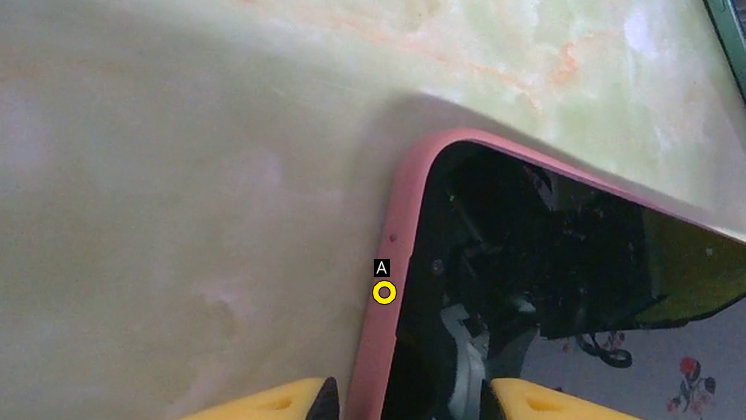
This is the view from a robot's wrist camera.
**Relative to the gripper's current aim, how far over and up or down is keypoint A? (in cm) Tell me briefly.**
Shift it 0.5 cm to the left and 1.1 cm up.

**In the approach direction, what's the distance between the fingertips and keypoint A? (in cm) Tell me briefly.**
I'd say 1.1 cm.

